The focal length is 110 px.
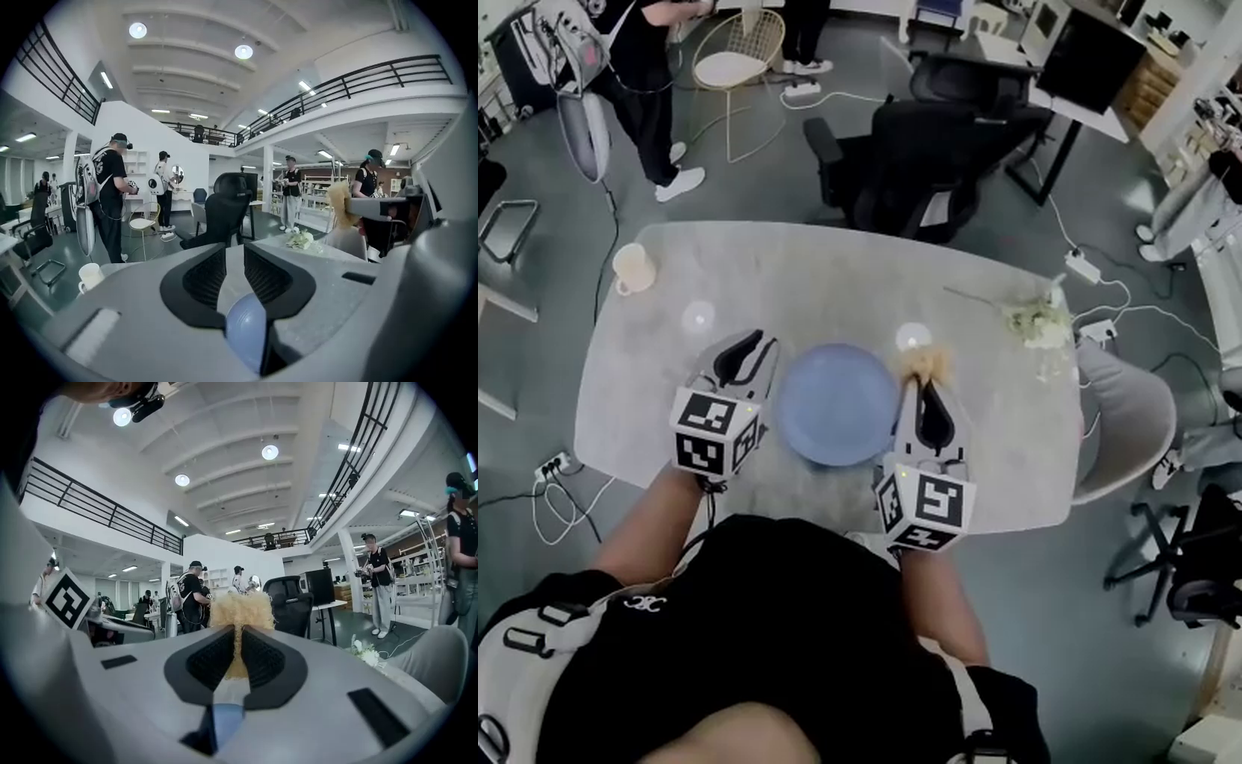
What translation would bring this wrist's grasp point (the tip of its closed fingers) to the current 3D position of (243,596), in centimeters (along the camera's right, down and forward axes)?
(1.2, -2.4, 0.8)

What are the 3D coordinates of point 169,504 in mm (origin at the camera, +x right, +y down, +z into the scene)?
(-2946, -2756, 3911)

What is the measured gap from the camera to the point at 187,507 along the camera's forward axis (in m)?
4.976

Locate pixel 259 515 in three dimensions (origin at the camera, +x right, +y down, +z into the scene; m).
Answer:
(1.329, -3.393, 6.711)

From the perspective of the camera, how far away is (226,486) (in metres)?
4.655

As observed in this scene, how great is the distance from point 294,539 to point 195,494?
542.2 centimetres

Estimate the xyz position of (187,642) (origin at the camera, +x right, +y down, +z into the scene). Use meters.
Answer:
(-0.032, 0.046, 0.059)

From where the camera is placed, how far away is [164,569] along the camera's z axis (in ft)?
11.614

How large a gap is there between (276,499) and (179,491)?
513.8 centimetres

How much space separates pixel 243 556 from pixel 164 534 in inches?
123.73

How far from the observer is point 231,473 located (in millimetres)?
4004

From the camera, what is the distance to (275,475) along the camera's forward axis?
428.0cm

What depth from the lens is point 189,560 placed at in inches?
166.59

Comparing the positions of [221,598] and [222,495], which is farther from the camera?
[222,495]

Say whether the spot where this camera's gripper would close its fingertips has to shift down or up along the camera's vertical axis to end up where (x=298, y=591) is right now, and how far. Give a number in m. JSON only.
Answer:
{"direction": "down", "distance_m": 0.106}

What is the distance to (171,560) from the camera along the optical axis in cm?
380.6

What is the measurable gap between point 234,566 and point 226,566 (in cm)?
32.0

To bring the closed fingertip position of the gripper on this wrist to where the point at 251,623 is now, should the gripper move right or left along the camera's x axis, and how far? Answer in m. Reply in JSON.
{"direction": "right", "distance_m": 0.020}

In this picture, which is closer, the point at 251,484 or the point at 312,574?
the point at 312,574

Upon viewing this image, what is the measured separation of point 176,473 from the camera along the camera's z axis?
3.524 m

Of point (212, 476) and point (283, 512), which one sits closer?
point (212, 476)

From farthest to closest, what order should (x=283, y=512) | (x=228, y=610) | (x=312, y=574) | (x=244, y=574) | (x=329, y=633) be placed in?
(x=283, y=512), (x=244, y=574), (x=329, y=633), (x=312, y=574), (x=228, y=610)

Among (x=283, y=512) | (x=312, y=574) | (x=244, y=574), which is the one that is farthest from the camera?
(x=283, y=512)

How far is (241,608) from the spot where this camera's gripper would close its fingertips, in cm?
1.6

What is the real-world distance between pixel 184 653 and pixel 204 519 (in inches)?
287.40

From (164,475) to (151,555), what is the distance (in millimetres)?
3604

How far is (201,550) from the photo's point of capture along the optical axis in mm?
4197
